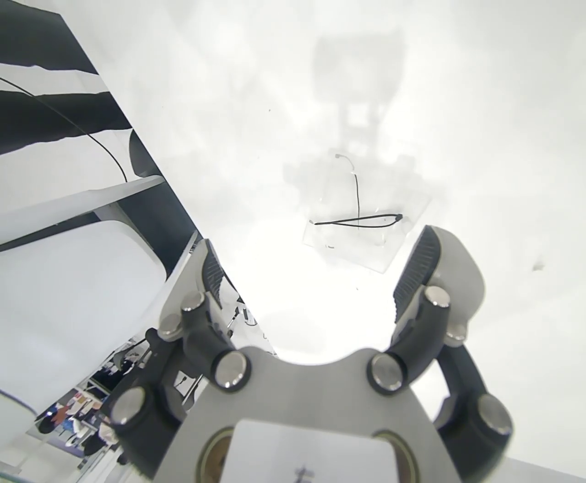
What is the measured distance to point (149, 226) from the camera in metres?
0.597

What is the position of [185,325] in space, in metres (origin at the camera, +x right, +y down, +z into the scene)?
(-0.045, 0.036, 0.073)

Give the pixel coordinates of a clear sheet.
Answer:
(366, 254)

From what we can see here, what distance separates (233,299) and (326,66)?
1794mm

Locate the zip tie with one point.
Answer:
(357,222)

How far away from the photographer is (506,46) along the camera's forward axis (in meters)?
0.134

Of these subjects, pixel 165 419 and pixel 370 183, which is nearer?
pixel 165 419

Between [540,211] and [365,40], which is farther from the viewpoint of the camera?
[540,211]

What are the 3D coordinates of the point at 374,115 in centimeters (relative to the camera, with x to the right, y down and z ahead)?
(5.5, -9.6, 17.6)

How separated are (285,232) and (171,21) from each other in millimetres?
232

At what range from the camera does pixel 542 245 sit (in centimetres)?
18.8

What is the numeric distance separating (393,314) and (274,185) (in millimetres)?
242

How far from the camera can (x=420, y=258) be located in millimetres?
89

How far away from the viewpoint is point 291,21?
160 mm

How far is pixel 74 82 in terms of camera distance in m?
0.980

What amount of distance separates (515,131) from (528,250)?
115 mm

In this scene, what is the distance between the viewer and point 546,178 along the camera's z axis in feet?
0.533

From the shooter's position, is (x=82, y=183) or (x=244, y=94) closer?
(x=244, y=94)

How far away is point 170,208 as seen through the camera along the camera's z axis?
1.939 ft
